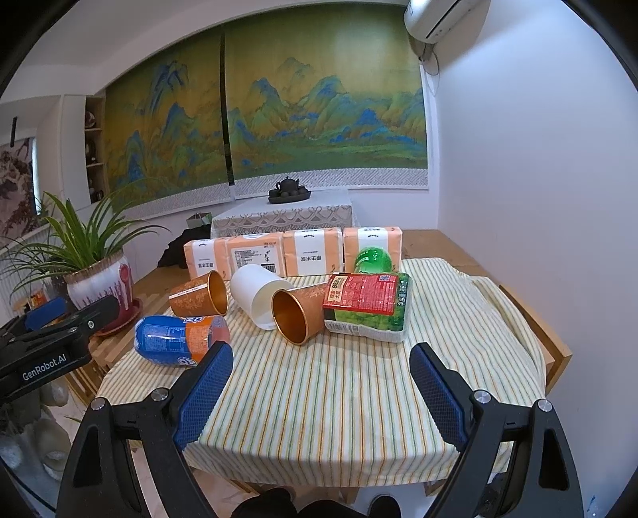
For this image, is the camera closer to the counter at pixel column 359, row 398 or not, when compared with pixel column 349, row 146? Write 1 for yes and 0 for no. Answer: 1
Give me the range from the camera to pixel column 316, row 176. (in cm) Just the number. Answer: 168.5
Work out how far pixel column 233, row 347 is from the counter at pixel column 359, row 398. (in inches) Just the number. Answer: 7.1
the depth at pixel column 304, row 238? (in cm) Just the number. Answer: 45.8
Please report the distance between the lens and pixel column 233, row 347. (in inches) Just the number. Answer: 12.2
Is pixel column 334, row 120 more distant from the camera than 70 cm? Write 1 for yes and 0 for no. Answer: 1
